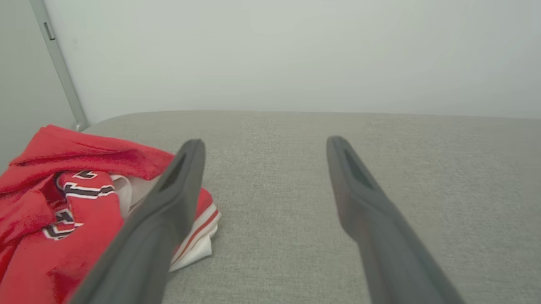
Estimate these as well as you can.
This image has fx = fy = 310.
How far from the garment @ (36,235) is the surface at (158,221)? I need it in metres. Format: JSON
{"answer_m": 0.209}
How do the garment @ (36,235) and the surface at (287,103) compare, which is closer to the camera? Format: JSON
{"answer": "garment @ (36,235)"}
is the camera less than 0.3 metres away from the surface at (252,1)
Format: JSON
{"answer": false}
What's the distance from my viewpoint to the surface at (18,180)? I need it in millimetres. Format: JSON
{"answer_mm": 269}
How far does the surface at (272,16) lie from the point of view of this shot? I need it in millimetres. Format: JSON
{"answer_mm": 564}
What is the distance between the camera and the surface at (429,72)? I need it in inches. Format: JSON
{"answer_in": 22.8}
